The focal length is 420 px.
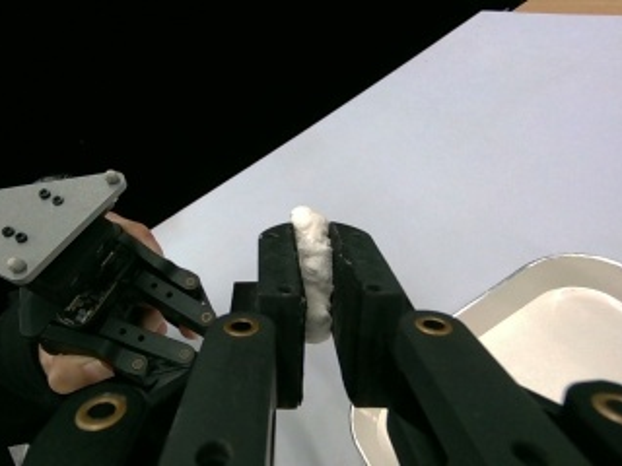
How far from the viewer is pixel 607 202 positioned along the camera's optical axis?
0.257m

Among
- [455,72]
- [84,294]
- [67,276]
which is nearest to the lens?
[67,276]

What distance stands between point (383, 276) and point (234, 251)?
1.044 feet

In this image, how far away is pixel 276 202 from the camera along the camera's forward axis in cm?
41.7

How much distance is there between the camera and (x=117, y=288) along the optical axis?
8.06 inches

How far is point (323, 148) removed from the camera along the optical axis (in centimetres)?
45.3

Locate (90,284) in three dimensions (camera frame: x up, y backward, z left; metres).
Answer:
(-0.025, -0.198, 0.108)

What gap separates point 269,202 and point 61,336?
257 mm

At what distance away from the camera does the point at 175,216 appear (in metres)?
0.494

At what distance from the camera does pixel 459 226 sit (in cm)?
29.2

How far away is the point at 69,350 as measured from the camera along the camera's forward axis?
0.655 ft

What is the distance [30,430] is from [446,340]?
0.334 meters

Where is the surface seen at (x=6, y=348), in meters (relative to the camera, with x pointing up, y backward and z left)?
(-0.073, -0.250, 0.193)

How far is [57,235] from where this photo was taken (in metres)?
0.160

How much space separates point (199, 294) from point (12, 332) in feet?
0.448

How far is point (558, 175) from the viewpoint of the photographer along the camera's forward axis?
0.287 metres

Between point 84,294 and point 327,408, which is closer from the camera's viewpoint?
point 84,294

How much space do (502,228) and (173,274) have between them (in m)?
0.201

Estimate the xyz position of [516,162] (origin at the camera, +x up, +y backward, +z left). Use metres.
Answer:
(0.050, -0.312, -0.144)

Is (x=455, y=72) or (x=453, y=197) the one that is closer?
(x=453, y=197)

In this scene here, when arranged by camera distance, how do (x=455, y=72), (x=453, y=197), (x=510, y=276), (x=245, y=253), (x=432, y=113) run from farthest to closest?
(x=455, y=72) > (x=432, y=113) > (x=245, y=253) > (x=453, y=197) > (x=510, y=276)

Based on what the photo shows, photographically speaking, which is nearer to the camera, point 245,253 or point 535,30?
point 245,253

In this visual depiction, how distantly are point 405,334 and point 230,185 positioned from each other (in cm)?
44.0
